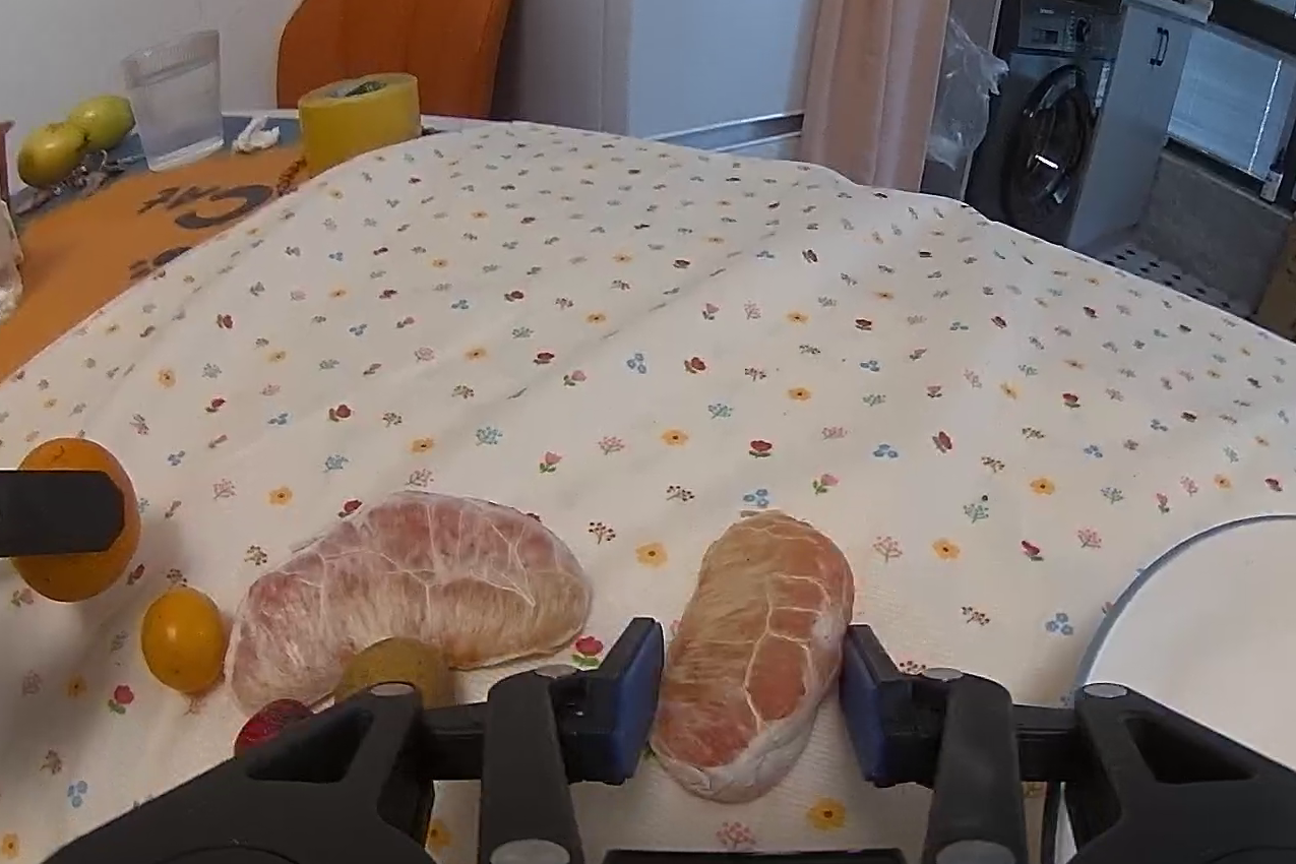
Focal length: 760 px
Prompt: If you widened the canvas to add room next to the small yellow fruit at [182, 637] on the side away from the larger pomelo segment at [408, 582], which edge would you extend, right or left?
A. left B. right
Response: A.

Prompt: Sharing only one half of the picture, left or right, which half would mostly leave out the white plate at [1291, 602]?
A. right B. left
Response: B.

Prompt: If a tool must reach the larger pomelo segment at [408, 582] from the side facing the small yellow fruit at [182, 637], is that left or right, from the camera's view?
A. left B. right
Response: A.

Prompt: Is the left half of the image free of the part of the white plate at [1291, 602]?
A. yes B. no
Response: A.

